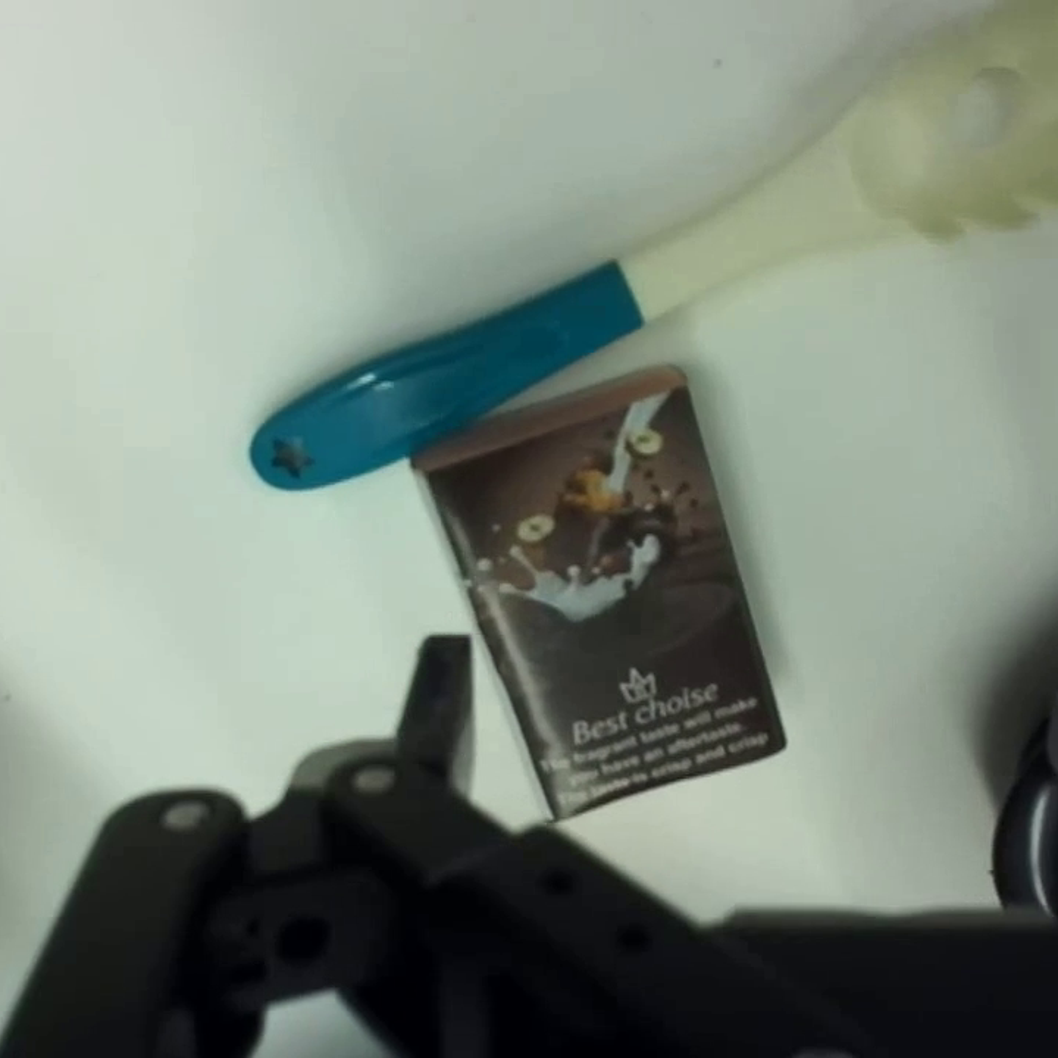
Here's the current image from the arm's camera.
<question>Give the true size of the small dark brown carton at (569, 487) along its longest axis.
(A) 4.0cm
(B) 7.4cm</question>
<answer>B</answer>
